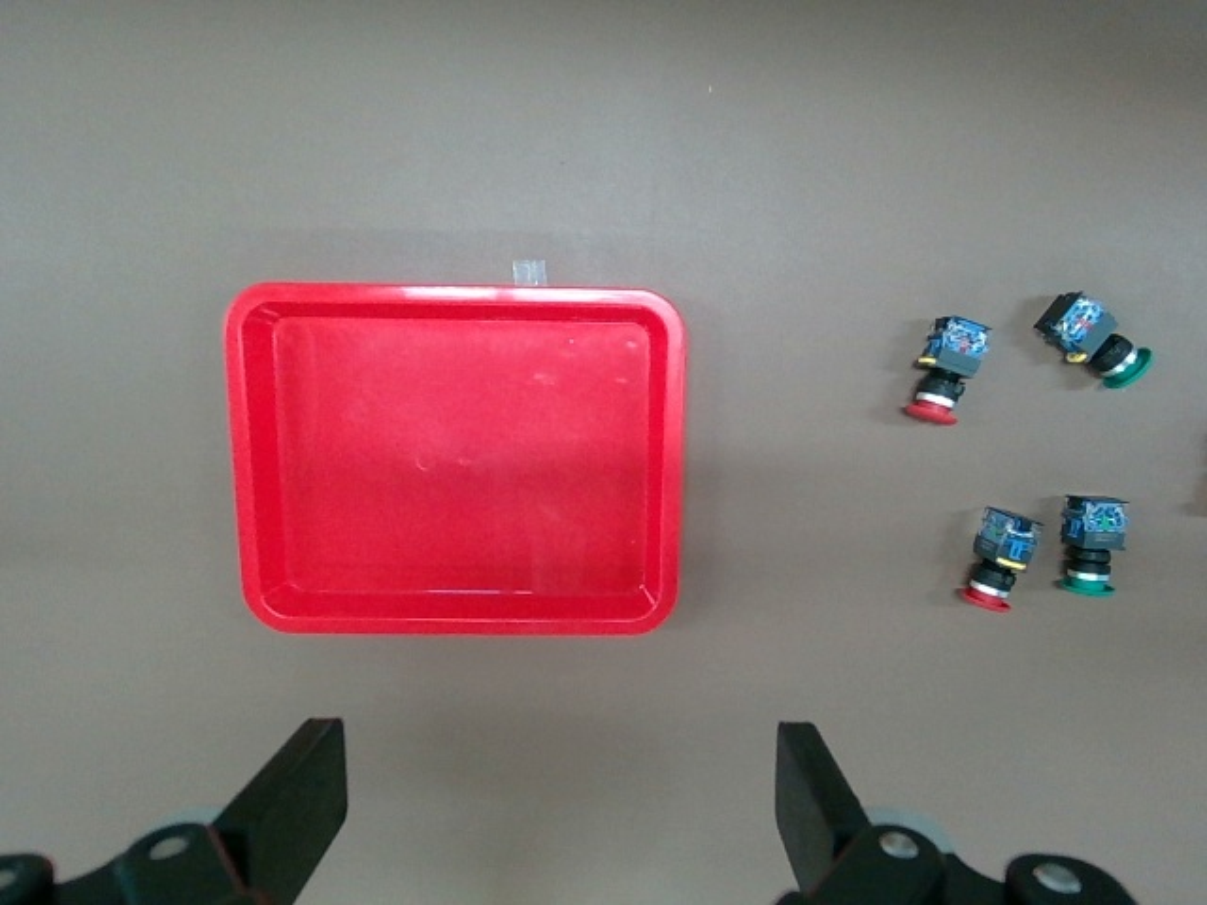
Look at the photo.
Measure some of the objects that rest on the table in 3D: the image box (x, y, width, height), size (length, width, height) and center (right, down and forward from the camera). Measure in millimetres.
- small blue black figurine: [903, 317, 87, 109]; [79, 43, 28]; [256, -63, 555] mm
- small blue black figurine: [1035, 292, 119, 96]; [85, 41, 27]; [374, -85, 555] mm
- red plastic tray: [226, 283, 460, 351]; [327, 258, 29]; [-108, 7, 555] mm
- small blue black figurine: [962, 507, 81, 106]; [79, 38, 29]; [316, 86, 580] mm
- small blue black figurine: [1060, 496, 70, 100]; [79, 36, 27]; [391, 73, 581] mm

